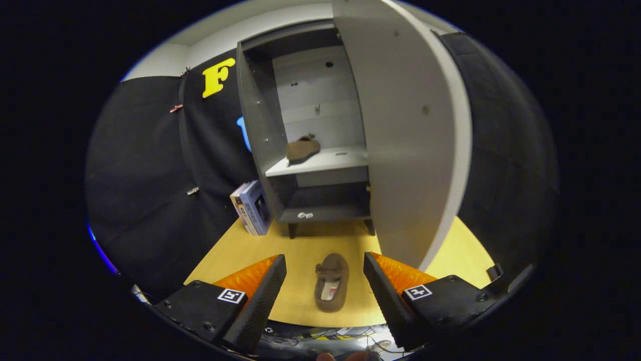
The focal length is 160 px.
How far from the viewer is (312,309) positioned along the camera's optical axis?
0.335 metres

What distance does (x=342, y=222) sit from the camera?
0.712 metres

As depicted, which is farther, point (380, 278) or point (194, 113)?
point (194, 113)

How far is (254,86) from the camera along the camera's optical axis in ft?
1.331

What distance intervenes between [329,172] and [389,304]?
2.371 feet

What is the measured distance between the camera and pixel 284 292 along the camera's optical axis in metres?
0.405

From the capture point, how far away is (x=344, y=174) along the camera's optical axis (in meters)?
0.770

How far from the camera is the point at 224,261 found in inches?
20.80

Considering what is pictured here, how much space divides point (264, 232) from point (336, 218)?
370mm

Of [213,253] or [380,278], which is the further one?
[213,253]

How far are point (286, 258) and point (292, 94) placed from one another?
0.769m

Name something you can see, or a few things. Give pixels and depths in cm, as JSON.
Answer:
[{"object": "yellow floor", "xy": [240, 250], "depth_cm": 59.5}, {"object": "grey shoe cabinet", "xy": [261, 126], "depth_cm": 47.4}]

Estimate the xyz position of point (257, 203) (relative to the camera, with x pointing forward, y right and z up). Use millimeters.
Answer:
(677, -289, -84)

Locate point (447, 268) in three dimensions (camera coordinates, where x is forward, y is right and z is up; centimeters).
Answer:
(34.2, 39.3, -29.7)

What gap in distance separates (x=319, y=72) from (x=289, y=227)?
78.1 cm

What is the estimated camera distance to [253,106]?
41.6 centimetres

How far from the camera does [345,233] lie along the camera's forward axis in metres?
0.638

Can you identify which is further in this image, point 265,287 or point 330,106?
point 330,106
